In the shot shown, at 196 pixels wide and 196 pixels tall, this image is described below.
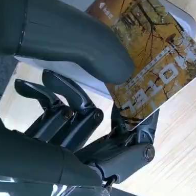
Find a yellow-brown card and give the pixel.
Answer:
[156,56]

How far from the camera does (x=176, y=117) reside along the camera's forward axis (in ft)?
0.715

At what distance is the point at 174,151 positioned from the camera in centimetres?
24.7

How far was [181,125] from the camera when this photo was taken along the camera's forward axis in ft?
0.736

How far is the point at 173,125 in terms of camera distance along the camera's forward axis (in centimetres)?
22.4

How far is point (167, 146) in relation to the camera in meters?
0.241

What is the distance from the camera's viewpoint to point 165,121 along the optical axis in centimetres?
22.2

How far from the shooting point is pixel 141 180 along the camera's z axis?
27.6 centimetres
